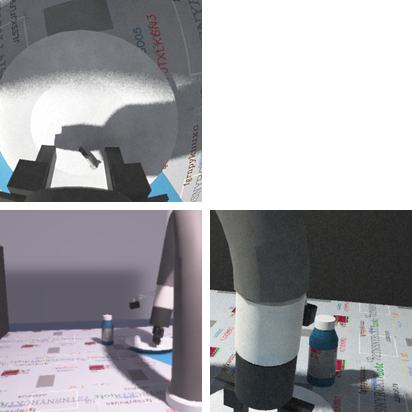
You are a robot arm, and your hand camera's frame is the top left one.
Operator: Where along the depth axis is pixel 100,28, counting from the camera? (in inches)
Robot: 4.6
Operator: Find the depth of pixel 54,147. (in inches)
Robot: 4.5
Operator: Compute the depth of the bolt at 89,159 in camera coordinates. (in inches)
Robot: 5.1
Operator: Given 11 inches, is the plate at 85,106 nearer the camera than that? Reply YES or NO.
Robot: YES
